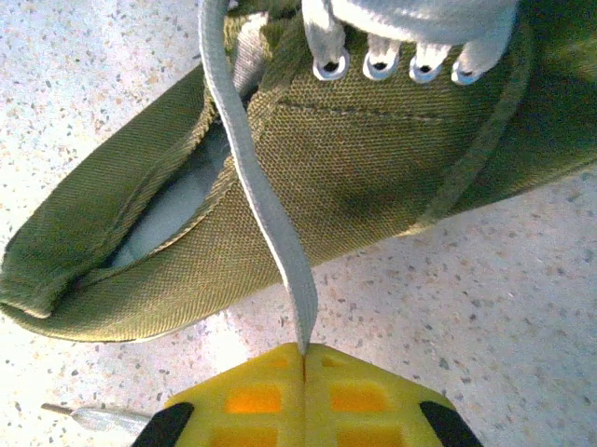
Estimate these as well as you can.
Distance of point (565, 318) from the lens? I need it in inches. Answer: 5.2in
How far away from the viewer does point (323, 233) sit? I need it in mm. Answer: 112mm
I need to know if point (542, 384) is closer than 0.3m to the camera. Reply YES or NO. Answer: YES
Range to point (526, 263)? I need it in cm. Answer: 13.5cm
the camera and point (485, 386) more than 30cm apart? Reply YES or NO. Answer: NO
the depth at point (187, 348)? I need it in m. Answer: 0.163m
